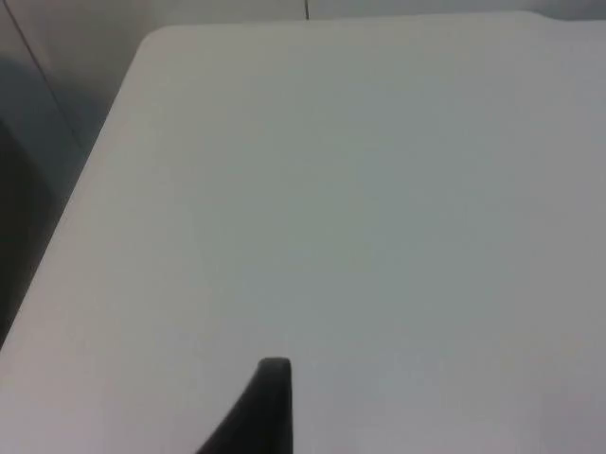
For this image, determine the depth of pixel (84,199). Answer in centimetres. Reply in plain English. Looking through the camera, pixel (84,199) is about 56.0 cm away.
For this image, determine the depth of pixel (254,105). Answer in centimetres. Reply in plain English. Looking through the camera, pixel (254,105) is about 63.7 cm away.
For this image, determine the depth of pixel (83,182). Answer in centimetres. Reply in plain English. Looking through the camera, pixel (83,182) is about 56.9 cm away.
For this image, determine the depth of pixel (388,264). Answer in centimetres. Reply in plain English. Looking through the camera, pixel (388,264) is about 48.4 cm away.
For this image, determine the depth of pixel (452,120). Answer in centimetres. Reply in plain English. Looking through the camera, pixel (452,120) is about 59.4 cm away.
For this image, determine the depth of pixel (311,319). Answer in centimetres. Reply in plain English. Looking through the camera, pixel (311,319) is about 45.6 cm away.
